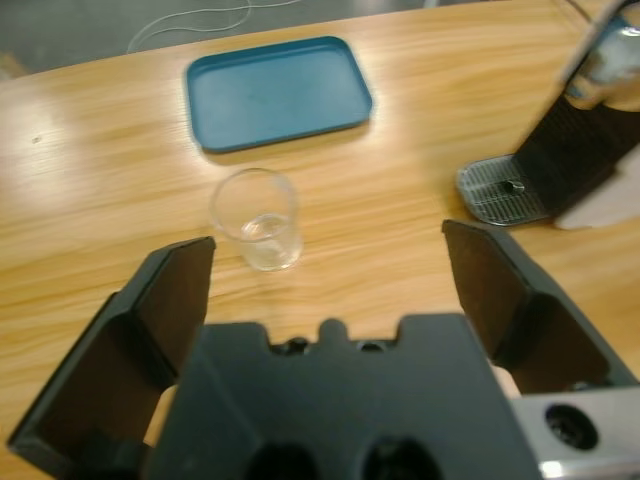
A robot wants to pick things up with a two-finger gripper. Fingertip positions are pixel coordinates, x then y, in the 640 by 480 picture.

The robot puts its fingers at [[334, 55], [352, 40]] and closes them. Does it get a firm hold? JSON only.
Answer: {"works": true}

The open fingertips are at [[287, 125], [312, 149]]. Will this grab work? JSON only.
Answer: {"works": true}

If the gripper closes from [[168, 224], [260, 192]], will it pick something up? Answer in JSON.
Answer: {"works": false, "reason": "finger_hits_object"}

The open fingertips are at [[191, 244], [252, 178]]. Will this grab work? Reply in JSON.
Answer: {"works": false, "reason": "slips"}

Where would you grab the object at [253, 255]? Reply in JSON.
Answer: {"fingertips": [[212, 232], [302, 197]]}

